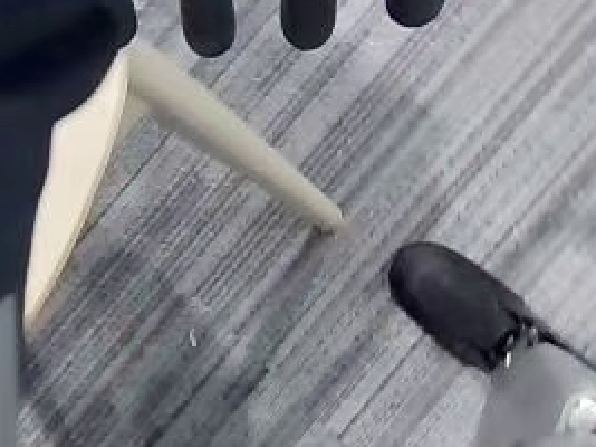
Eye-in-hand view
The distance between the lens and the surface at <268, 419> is 668 mm.
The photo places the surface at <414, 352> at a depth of 658 mm.
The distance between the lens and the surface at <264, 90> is 685 mm.
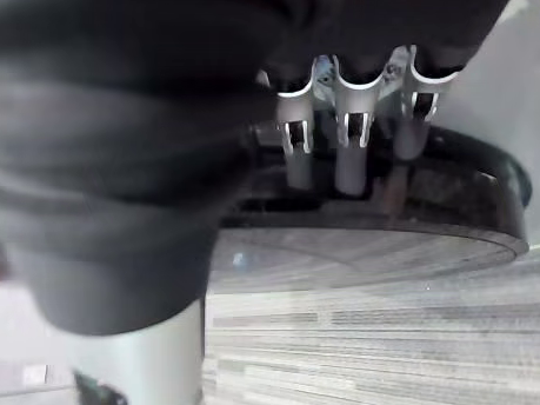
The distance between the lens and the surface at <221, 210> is 72 mm.
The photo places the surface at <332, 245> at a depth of 244 mm.
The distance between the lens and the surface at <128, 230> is 61 mm.
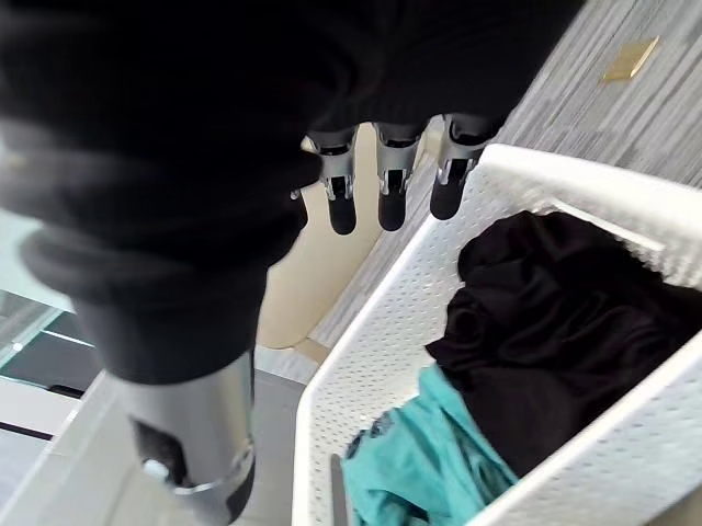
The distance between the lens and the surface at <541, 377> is 257 mm.
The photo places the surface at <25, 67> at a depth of 39 mm.
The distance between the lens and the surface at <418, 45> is 62 mm.
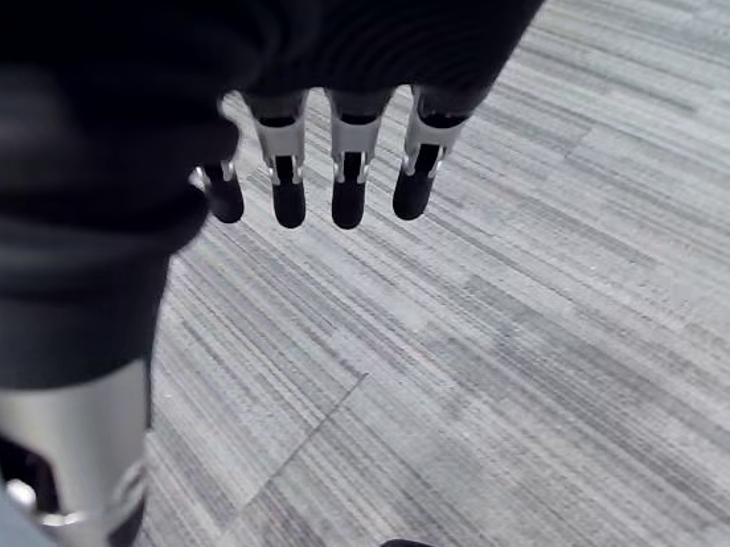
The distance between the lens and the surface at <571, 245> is 625 mm.
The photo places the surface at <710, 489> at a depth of 451 mm.
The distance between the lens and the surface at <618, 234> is 623 mm.
